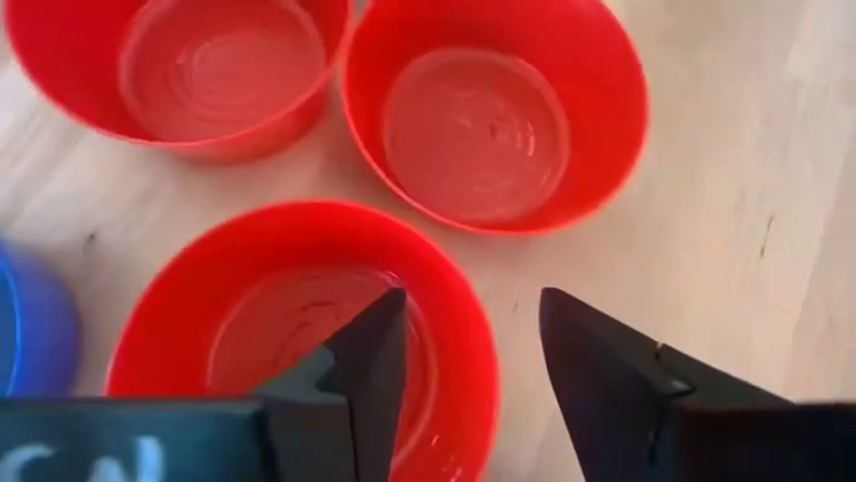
The gripper's remaining advance to be level with the blue bowl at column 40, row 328 is 1.5 inches.
Measured in the wrist cam image, the blue bowl's vertical distance from the end effector's aim line is 1.2 inches down.
The left/right gap between the gripper fingers and the blue bowl measures 5.9 inches to the left.
